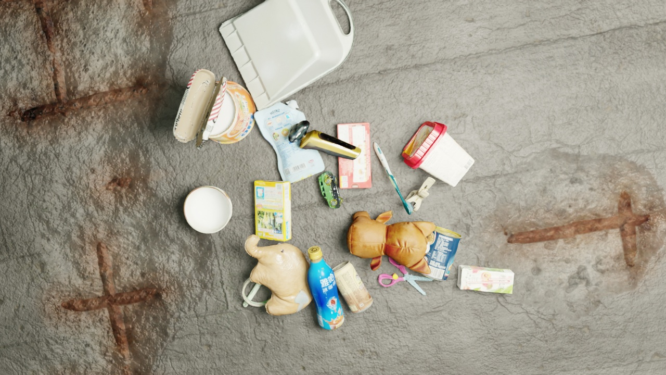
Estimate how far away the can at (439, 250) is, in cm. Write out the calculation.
Edges: (449, 230), (433, 278)
Real size ~ 12.0 cm
Apparent size = sqrt((449 - 433)**2 + (278 - 230)**2) = 51 px
Focal length ~ 480 px
Distance from the camera = focal length * real size / apparent size = 480 * 12.0 / 51 = 112.9 cm
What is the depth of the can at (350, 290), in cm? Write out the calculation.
Edges: (338, 264), (365, 310)
Real size ~ 12.7 cm
Apparent size = sqrt((365 - 338)**2 + (310 - 264)**2) = 53 px
Distance from the camera = focal length * real size / apparent size = 480 * 12.7 / 53 = 115.0 cm
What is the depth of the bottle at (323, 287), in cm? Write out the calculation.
Edges: (313, 246), (333, 329)
Real size ~ 19.8 cm
Apparent size = sqrt((333 - 313)**2 + (329 - 246)**2) = 85 px
Distance from the camera = focal length * real size / apparent size = 480 * 19.8 / 85 = 111.8 cm
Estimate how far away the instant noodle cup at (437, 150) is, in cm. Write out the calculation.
Edges: (413, 134), (464, 175)
Real size ~ 14.7 cm
Apparent size = sqrt((464 - 413)**2 + (175 - 134)**2) = 65 px
Distance from the camera = focal length * real size / apparent size = 480 * 14.7 / 65 = 108.6 cm
